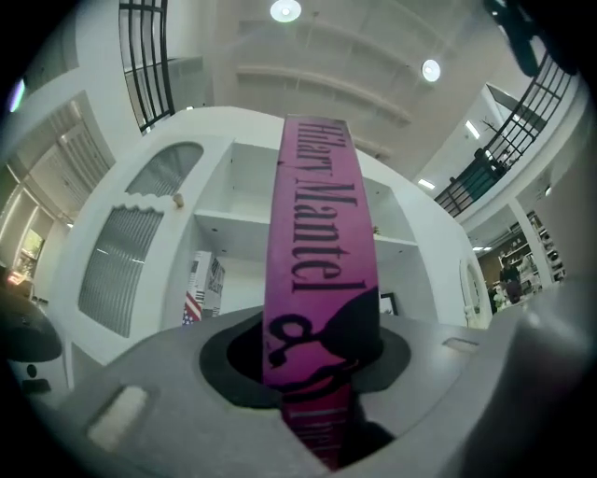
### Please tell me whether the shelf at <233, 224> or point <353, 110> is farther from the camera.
point <353, 110>

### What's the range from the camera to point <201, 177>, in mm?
280 mm

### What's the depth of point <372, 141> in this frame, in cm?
319.4 cm

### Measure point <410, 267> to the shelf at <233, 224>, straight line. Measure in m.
0.585 m

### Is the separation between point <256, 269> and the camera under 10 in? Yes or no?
no

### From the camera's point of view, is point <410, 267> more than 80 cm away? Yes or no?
no

